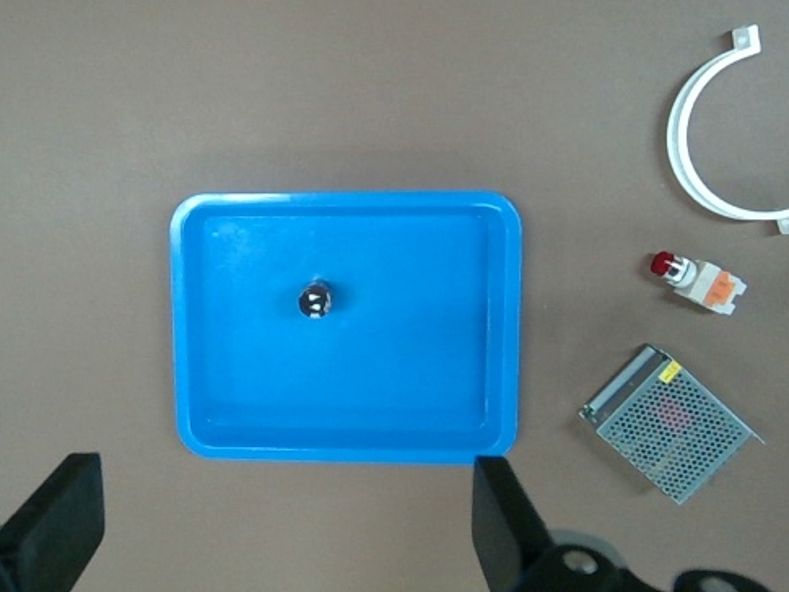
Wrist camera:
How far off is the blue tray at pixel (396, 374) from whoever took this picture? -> approx. 637 millimetres
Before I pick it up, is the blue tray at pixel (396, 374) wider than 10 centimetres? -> yes
